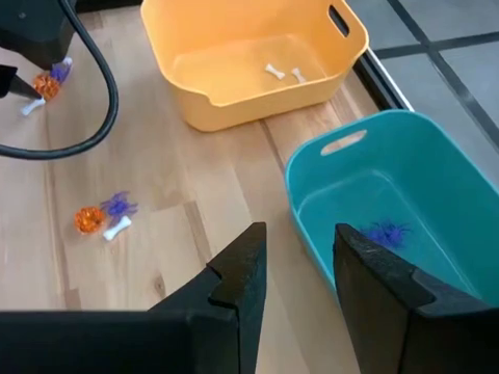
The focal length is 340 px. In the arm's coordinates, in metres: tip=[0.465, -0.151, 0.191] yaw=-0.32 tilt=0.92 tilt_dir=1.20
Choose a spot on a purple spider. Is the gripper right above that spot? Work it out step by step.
Purple spider: at (389, 233)
Spot straight below the gripper: (270, 334)
Gap right in the image ~ 0.109 m
Gap up in the image ~ 0.087 m
Image right, in the arm's axes = (cos(yaw), sin(yaw)) = (cos(-0.32), sin(-0.32)) = (0.949, -0.315)
Image up, in the arm's axes = (-sin(yaw), cos(yaw)) = (0.315, 0.949)
Move = gap right * image right + gap up * image up = 0.109 * (0.949, -0.315) + 0.087 * (0.315, 0.949) = (0.131, 0.048) m
Target = tip + move = (0.465, -0.151) + (0.131, 0.048) = (0.596, -0.103) m
Distance to move = sqrt(0.131**2 + 0.048**2) = 0.140 m
Lined up (within 0.02 m)? 0.140 >= 0.02, so no
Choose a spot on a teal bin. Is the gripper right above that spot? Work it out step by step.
Teal bin: at (432, 217)
Spot straight below the gripper: (270, 334)
Gap right in the image ~ 0.149 m
Gap up in the image ~ 0.099 m
Image right, in the arm's axes = (cos(yaw), sin(yaw)) = (cos(-0.32), sin(-0.32)) = (0.949, -0.315)
Image up, in the arm's axes = (-sin(yaw), cos(yaw)) = (0.315, 0.949)
Move = gap right * image right + gap up * image up = 0.149 * (0.949, -0.315) + 0.099 * (0.315, 0.949) = (0.173, 0.047) m
Target = tip + move = (0.465, -0.151) + (0.173, 0.047) = (0.638, -0.104) m
Distance to move = sqrt(0.173**2 + 0.047**2) = 0.179 m
Lined up (within 0.02 m)? 0.179 >= 0.02, so no
